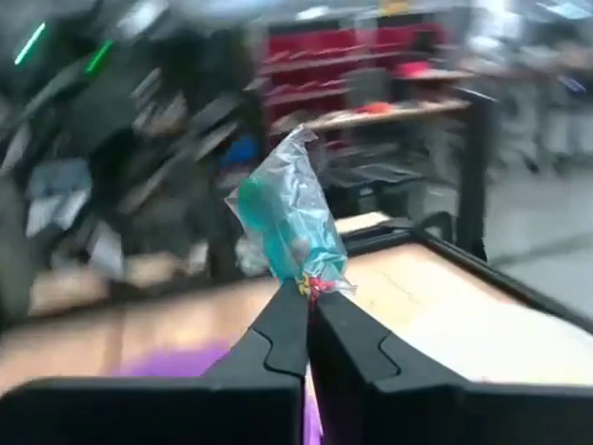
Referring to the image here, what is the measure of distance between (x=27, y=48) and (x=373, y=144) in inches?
147.97

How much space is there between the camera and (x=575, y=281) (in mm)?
2107

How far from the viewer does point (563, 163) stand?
12.691ft

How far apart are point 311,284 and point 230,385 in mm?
64

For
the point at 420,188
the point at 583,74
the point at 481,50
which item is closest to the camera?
the point at 420,188

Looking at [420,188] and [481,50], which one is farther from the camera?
[481,50]

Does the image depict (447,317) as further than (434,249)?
No

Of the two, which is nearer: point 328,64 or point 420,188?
point 420,188

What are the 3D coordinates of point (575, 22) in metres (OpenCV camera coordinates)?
(2.410, -1.732, 3.613)

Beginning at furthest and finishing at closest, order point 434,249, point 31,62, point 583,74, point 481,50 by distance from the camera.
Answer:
point 583,74
point 481,50
point 434,249
point 31,62

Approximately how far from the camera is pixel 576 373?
1.435 feet

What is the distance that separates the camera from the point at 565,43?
364.9 cm

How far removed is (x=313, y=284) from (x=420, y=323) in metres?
0.488

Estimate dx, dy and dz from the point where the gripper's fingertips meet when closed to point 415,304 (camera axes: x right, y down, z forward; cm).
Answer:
(16.6, 9.9, 47.4)

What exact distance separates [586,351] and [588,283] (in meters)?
1.983

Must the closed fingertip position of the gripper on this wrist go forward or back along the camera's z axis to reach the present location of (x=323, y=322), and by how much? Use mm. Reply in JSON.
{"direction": "back", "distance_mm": 26}

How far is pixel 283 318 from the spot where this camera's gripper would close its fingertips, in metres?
0.032

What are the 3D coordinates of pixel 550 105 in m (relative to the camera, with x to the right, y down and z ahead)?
(2.291, -1.057, 3.752)

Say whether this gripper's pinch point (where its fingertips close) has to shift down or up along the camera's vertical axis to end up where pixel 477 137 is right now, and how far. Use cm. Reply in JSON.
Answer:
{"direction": "up", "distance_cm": 41.3}

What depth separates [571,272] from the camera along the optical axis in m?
2.198

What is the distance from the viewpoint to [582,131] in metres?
3.923

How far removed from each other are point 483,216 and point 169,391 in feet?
7.336

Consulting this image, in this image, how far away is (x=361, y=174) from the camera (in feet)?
8.272

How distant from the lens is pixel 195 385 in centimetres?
3.4

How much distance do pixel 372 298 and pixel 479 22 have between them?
11.541 ft

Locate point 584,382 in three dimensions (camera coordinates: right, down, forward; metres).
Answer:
(0.294, 0.164, 0.424)

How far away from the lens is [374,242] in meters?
0.757
